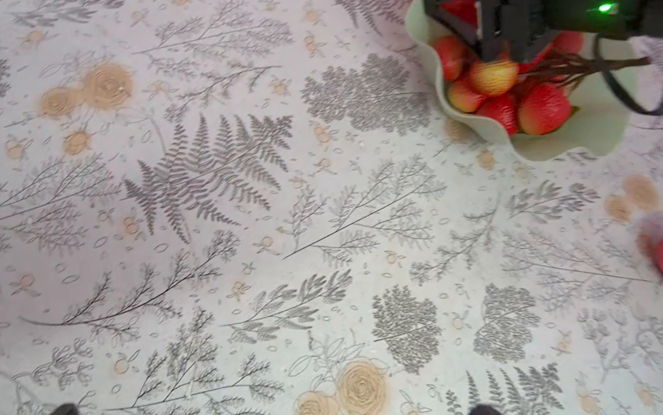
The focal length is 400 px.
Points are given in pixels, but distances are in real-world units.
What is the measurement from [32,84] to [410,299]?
358 millimetres

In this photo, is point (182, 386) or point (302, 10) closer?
point (182, 386)

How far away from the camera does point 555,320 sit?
1.233 ft

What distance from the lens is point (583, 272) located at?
0.402m

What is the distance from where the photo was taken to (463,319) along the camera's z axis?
350 mm

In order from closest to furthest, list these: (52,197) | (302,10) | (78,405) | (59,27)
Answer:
(78,405), (52,197), (59,27), (302,10)

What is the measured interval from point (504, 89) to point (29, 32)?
0.417m

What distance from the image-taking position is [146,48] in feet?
1.119

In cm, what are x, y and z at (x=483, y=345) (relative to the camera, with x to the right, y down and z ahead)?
(12.1, 10.6, 34.8)

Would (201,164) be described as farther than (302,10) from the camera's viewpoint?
No

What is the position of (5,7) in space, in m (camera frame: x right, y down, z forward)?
(-0.292, -0.167, 0.313)

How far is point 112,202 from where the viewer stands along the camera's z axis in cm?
29.1

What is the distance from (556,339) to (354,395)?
18.8 cm

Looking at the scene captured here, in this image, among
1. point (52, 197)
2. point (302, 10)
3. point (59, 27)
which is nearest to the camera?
point (52, 197)

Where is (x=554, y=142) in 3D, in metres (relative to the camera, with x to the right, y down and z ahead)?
(0.188, -0.052, 0.369)

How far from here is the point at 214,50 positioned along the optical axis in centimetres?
36.1

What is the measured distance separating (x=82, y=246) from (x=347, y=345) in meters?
0.214

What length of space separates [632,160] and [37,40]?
0.602m

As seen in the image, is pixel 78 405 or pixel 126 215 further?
pixel 126 215

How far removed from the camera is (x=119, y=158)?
0.995 ft

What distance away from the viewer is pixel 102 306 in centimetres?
26.8

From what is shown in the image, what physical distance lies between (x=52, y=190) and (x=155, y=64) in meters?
0.136

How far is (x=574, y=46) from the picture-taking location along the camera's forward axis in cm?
36.2
